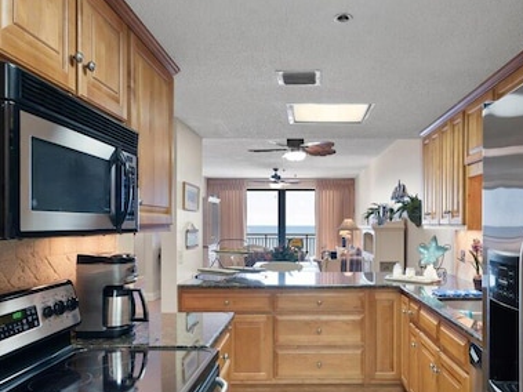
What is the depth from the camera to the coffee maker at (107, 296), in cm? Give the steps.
Opposite edges: (112, 254), (112, 337)
Physical size across the line of sight ≈ 33.5 cm
Size in pixels = 337 - 254 = 83 px
Focal length ≈ 470 px
Distance = focal length · physical size / size in pixels = 470 · 33.5 / 83 = 189.7 cm
